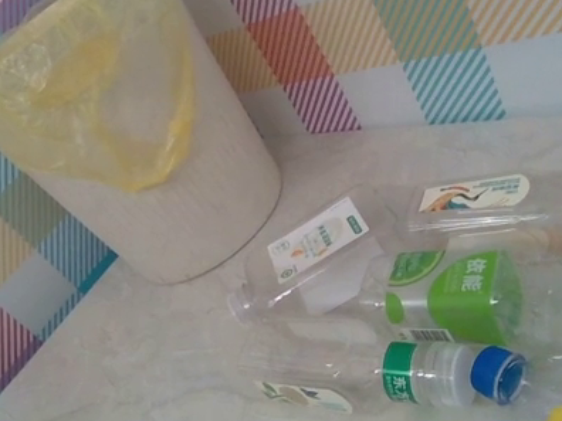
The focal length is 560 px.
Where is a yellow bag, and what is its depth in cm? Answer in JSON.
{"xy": [83, 92], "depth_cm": 47.8}
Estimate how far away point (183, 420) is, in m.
0.49
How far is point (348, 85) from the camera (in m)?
0.64
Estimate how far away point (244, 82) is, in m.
0.74
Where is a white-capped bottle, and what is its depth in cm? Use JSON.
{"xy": [322, 374], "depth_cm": 41.0}
